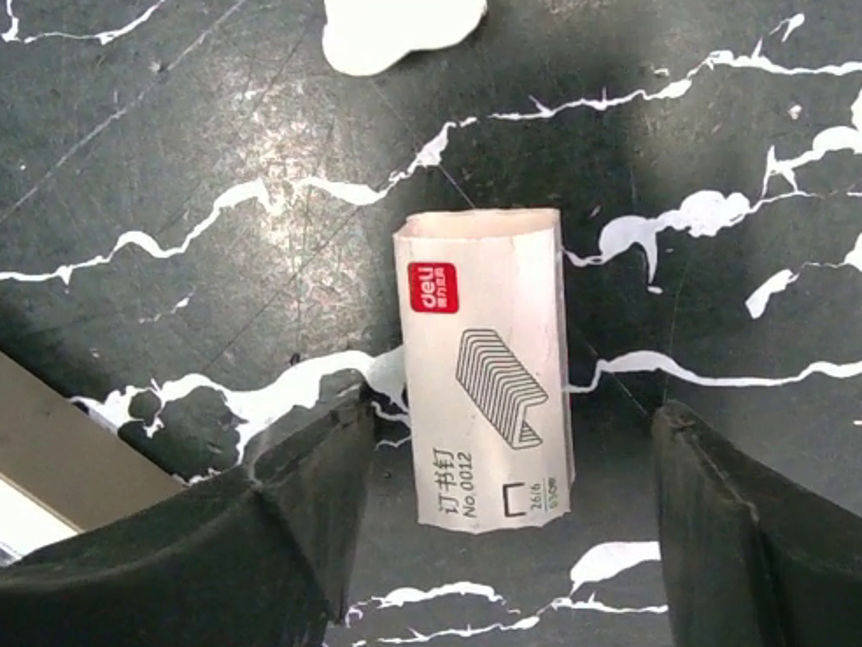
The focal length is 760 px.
(1) Is my end effector aligned on the cardboard sleeve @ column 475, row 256 inside 0.9 inches?
Solution: no
(2) Depth reading at the cardboard sleeve? Round it. Spell it out.
Solution: five inches
